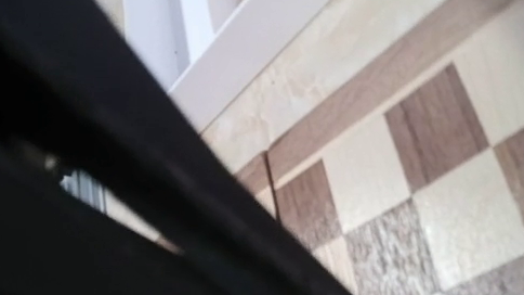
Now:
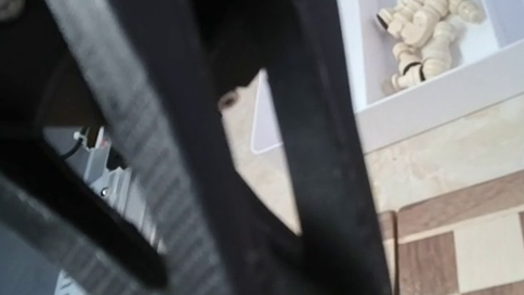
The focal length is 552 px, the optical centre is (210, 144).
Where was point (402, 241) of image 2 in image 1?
[277, 186]
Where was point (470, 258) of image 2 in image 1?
[345, 187]
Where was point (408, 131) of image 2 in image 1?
[275, 46]
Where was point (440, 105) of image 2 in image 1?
[289, 6]
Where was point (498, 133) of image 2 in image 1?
[364, 12]
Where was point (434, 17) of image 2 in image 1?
out of view
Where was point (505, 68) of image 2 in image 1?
out of view
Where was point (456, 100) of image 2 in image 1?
out of view
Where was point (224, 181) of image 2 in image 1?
moved
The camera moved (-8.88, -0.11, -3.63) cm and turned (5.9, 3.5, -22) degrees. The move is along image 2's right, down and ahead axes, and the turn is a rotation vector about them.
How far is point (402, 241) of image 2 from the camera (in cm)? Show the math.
In image 1: (277, 186)
Lens distortion: too large to triangulate
Depth ~ 25.1 cm
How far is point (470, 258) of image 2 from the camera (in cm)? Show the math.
In image 1: (345, 187)
Lens distortion: too large to triangulate
Depth ~ 22.1 cm
